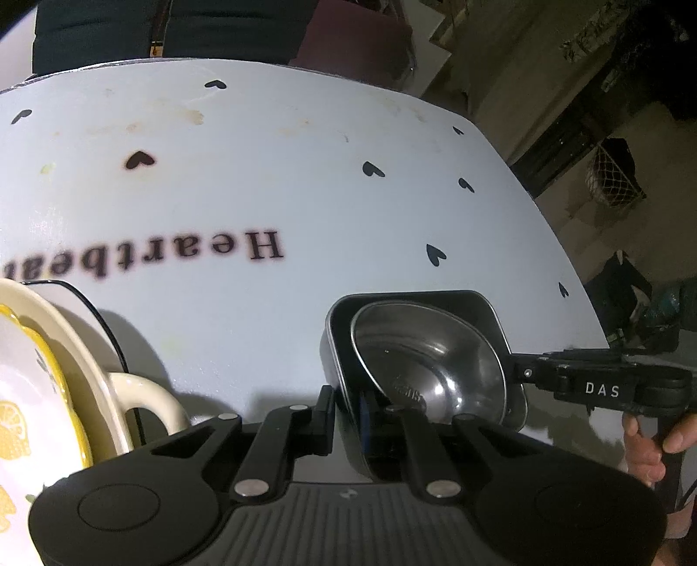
| distance from camera to the white counter @ (271, 196) | 258 millimetres |
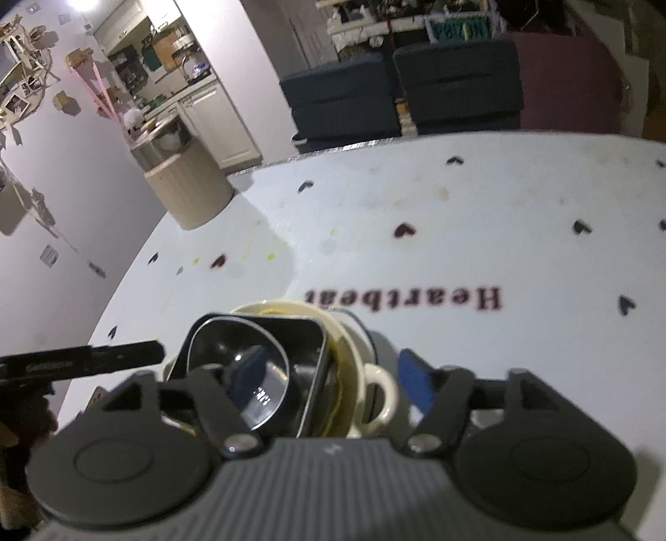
| distance from camera to the surface at (249, 252) | 408 millimetres |
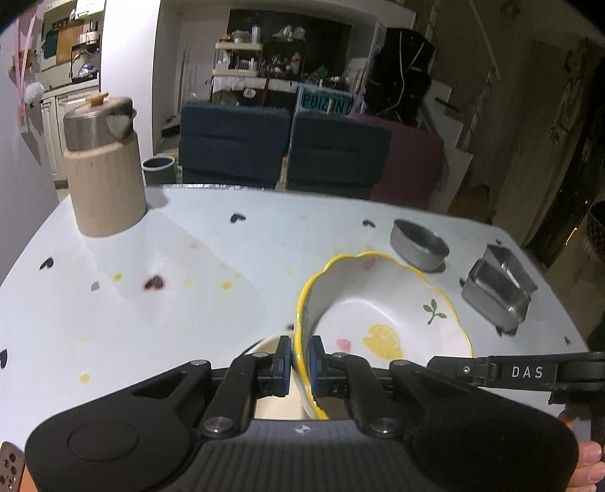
| distance from camera to the white tablecloth @ (170, 310) | 324 millimetres |
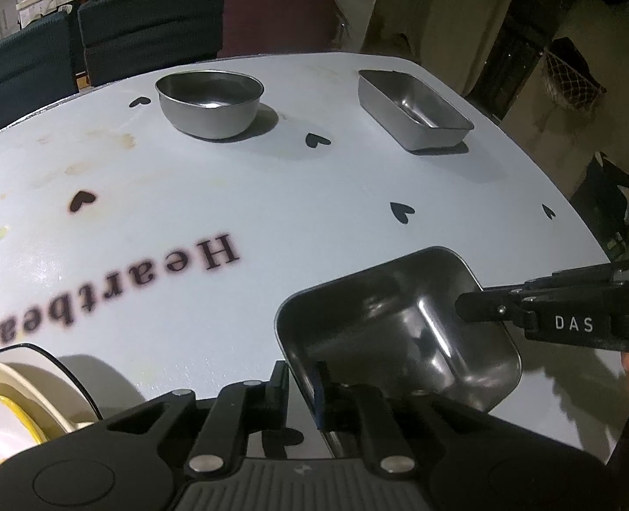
| distance from camera to the white table @ (259, 203) | 266 millimetres |
